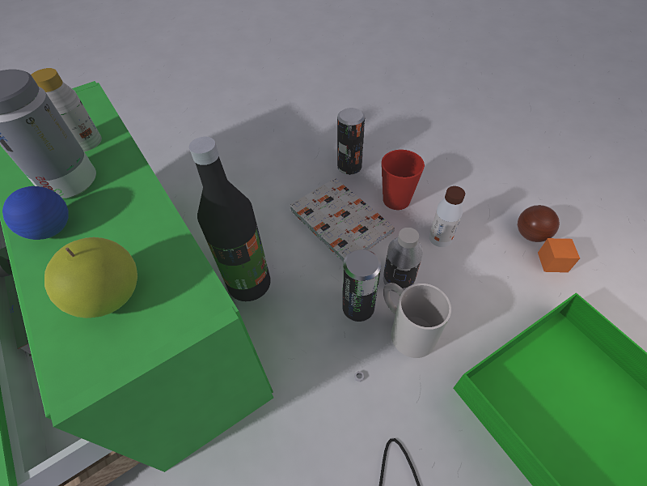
range to the book at (x=341, y=219) - 29.8 inches
depth of the can at (x=360, y=284) - 21.5 inches
measured depth of the bottle at (x=230, y=226) - 20.5 inches
